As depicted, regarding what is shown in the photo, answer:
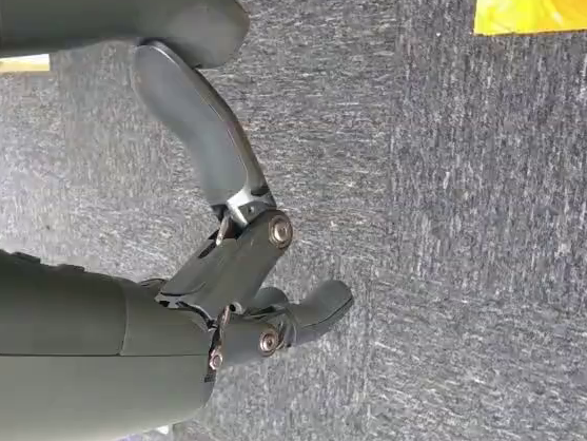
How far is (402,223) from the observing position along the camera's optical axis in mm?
647

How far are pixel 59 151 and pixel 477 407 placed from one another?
119.0 centimetres

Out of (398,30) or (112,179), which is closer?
(398,30)

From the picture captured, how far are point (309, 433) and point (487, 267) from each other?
18.34 inches

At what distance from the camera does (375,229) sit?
675 millimetres

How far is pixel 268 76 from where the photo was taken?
738 mm

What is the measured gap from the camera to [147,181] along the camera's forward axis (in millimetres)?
1011

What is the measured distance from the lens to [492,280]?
1.925ft

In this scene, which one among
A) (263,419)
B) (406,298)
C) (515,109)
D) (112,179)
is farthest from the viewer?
(112,179)

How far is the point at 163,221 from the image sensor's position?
3.290ft

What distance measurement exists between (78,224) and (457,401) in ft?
3.517

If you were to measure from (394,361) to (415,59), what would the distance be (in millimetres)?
429

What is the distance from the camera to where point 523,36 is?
516 millimetres

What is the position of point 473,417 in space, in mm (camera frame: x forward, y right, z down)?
(636, 245, 269)

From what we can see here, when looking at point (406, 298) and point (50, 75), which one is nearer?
point (406, 298)

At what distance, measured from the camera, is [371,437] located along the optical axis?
74.9 centimetres

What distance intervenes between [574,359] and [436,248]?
198 millimetres

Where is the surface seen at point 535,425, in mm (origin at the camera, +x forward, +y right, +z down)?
(587, 302, 257)

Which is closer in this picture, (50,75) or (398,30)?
(398,30)

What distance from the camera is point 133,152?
1.024 m

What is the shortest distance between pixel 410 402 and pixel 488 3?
0.543 metres

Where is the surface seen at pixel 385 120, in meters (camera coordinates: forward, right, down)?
(0.632, 0.123, -0.135)

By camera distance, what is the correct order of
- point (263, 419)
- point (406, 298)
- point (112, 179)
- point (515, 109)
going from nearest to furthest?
point (515, 109)
point (406, 298)
point (263, 419)
point (112, 179)
